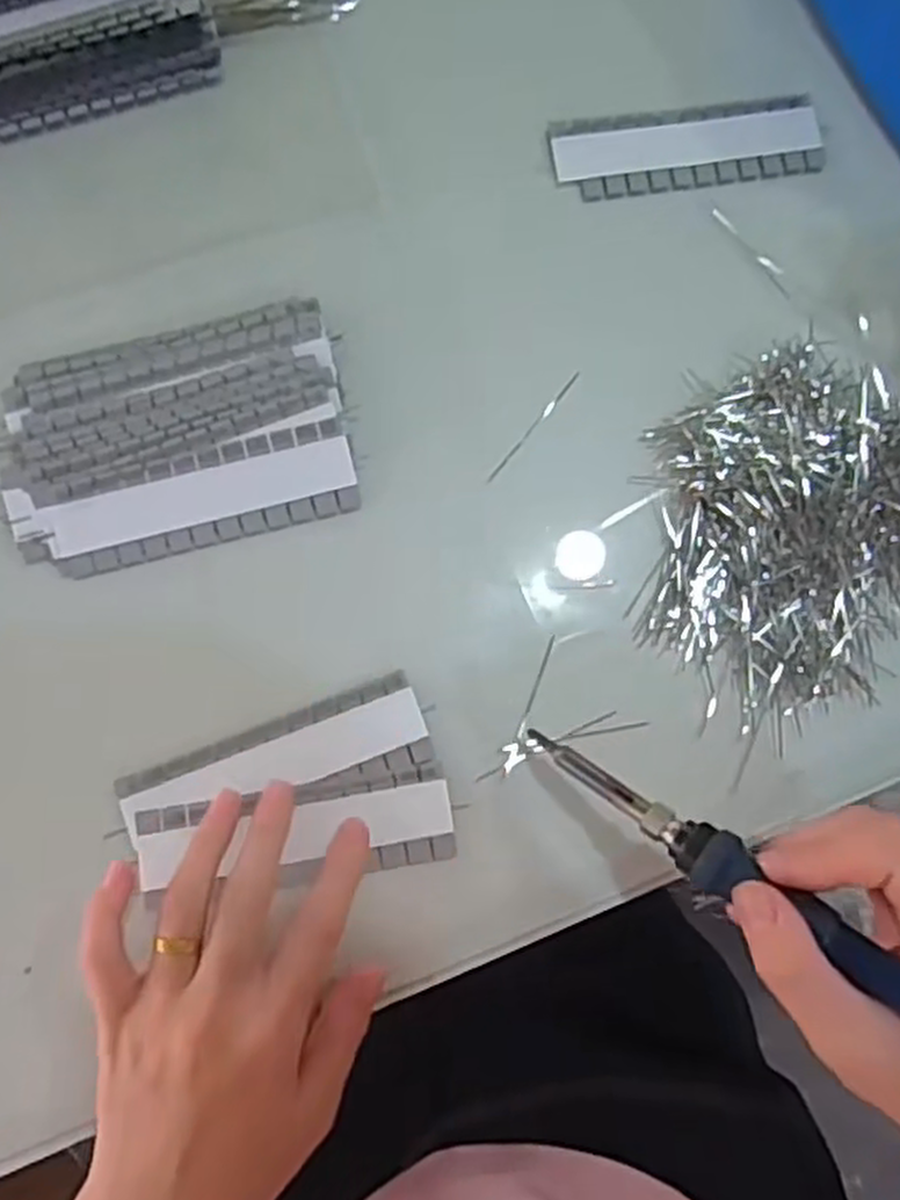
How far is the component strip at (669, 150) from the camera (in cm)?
40.7
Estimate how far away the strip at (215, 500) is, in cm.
37.1
